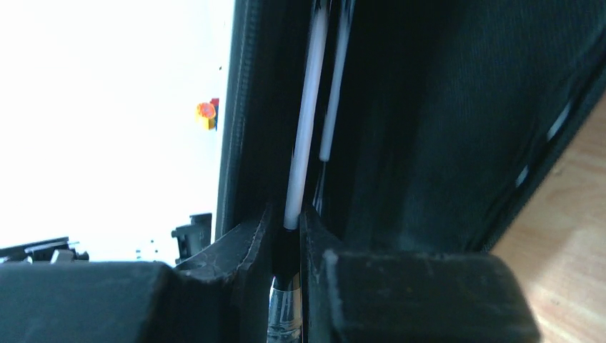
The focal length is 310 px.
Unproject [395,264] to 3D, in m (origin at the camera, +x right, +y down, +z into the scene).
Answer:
(0.011, 0.011, 0.034)

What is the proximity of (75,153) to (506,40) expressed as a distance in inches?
33.23

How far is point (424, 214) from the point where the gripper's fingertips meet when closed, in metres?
0.079

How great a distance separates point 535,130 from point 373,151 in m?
0.085

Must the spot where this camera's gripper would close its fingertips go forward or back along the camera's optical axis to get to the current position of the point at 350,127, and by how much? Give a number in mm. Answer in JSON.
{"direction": "forward", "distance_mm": 48}

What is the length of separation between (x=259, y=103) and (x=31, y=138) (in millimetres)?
806

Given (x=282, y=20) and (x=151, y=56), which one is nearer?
(x=282, y=20)

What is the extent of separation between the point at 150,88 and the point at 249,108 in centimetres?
73.3

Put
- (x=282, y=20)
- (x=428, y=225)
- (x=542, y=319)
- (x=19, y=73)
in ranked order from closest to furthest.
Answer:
(x=282, y=20) < (x=542, y=319) < (x=428, y=225) < (x=19, y=73)

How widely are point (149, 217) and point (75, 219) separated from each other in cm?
16.5

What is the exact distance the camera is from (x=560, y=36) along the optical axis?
11.2cm

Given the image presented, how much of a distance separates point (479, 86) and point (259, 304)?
130mm

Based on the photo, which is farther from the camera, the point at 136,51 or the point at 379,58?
the point at 136,51

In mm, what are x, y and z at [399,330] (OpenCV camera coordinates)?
(10, 16, 30)

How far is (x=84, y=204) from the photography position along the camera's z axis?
0.743 m

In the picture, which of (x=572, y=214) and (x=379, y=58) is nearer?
(x=572, y=214)

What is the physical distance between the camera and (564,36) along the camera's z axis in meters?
0.111

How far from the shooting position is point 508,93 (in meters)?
0.129

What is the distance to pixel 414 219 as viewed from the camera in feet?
0.580

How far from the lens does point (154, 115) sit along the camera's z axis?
0.751 m

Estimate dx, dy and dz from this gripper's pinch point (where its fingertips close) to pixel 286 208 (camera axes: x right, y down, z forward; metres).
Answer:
(0.000, -0.002, -0.022)

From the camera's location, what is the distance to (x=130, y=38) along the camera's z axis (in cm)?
69.1

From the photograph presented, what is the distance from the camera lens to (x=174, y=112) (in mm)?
767

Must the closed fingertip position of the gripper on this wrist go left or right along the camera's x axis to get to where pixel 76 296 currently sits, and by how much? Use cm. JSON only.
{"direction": "left", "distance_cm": 1.8}

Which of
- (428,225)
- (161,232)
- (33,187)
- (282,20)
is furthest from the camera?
(33,187)

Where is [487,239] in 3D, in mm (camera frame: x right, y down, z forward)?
(92, 34, 148)

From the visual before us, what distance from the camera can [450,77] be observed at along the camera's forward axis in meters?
0.147
